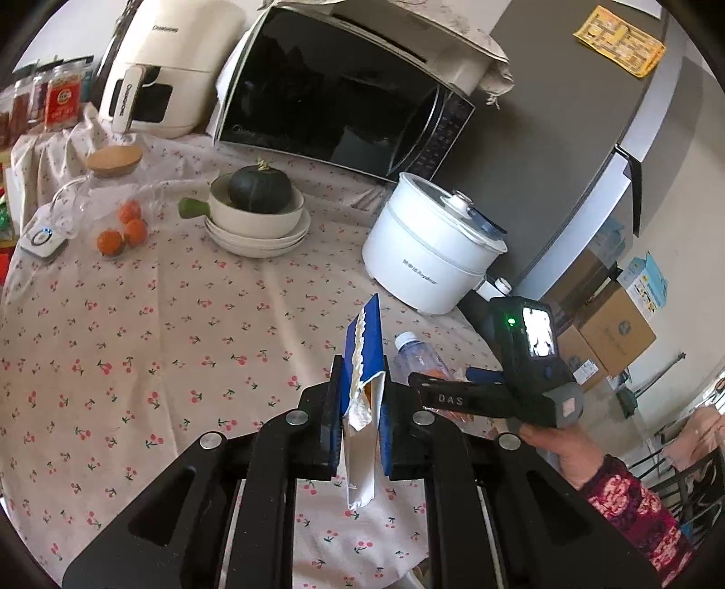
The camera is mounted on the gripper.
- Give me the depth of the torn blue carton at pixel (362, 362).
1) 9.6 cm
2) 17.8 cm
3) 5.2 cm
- 1)
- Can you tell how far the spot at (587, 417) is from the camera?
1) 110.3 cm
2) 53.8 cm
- 1)
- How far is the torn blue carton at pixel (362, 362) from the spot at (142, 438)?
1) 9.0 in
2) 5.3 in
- 1)
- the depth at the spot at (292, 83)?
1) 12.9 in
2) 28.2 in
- 1)
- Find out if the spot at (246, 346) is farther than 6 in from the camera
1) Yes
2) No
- 1)
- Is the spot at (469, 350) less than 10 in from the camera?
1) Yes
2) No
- 2)
